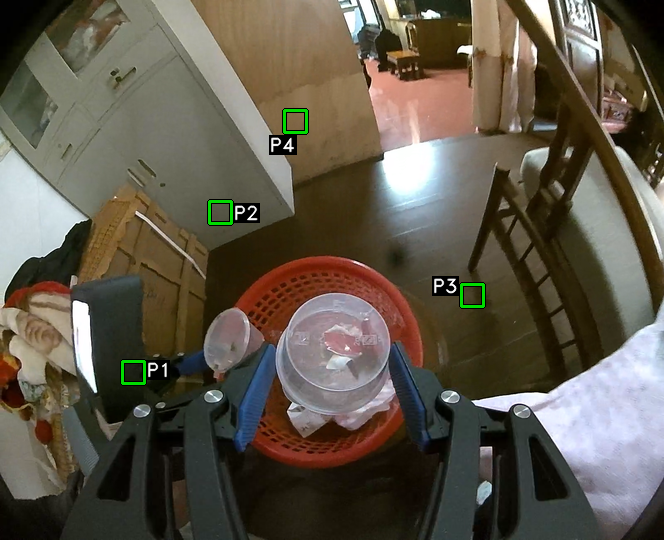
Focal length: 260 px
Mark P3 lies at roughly 755mm from the camera.
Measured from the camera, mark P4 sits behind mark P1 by 990mm.
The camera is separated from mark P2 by 1017mm.
